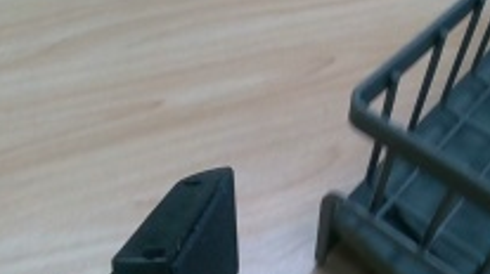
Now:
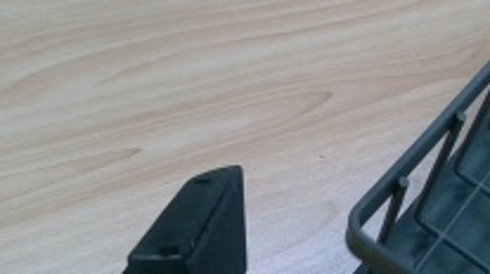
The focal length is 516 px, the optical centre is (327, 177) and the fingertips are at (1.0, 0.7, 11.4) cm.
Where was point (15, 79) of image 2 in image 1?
[50, 42]
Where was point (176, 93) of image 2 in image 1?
[195, 56]
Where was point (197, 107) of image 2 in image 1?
[214, 68]
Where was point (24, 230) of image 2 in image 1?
[62, 165]
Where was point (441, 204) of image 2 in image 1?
[429, 135]
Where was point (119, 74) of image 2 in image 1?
[144, 39]
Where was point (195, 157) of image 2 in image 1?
[213, 108]
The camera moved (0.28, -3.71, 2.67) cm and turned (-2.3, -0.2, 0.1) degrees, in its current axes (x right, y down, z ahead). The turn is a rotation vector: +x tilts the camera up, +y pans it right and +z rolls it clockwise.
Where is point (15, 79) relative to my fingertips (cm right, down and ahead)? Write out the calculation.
In image 1: (50, 42)
Lens distortion: small
Without the rotation = (50, 42) rotated by (2.3, 0.2, -0.1) degrees = (49, 20)
Shift in y = 20 - 79 = -59 px
Pixels from centre = 20 - 177 = -157 px
Depth = (focal length * move down - pixels from centre * move ahead) / shift = (516 * (-3.71) - (-157) * 2.67) / (-59) = (-1914.36 - (-419.19)) / (-59) = -1495.17 / (-59) = 25.3 cm
Right of the camera = (x - centre x) * depth / focal length = (15 - 327) * 25.3 / 516 = -15.3 cm
Down from the camera = (y - centre y) * depth / focal length = (79 - 177) * 25.3 / 516 = -4.8 cm
Offset = (right, down, depth) - fingertips = (-15.3, -4.8, 25.3) - (1.0, 0.7, 11.4) = (-16.3, -5.5, 13.9) cm
Is that point where the fingertips would close? no
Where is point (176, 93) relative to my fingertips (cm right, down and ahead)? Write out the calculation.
In image 1: (195, 56)
Lens distortion: small
Without the rotation = (195, 56) rotated by (2.3, 0.2, -0.1) degrees = (195, 34)
Shift in y = 34 - 93 = -59 px
Pixels from centre = 34 - 177 = -143 px
Depth = (focal length * move down - pixels from centre * move ahead) / shift = (516 * (-3.71) - (-143) * 2.67) / (-59) = (-1914.36 - (-381.81)) / (-59) = -1532.55 / (-59) = 26.0 cm
Right of the camera = (x - centre x) * depth / focal length = (176 - 327) * 26.0 / 516 = -7.6 cm
Down from the camera = (y - centre y) * depth / focal length = (93 - 177) * 26.0 / 516 = -4.2 cm
Offset = (right, down, depth) - fingertips = (-7.6, -4.2, 26.0) - (1.0, 0.7, 11.4) = (-8.6, -4.9, 14.6) cm
Is that point where the fingertips would close? no
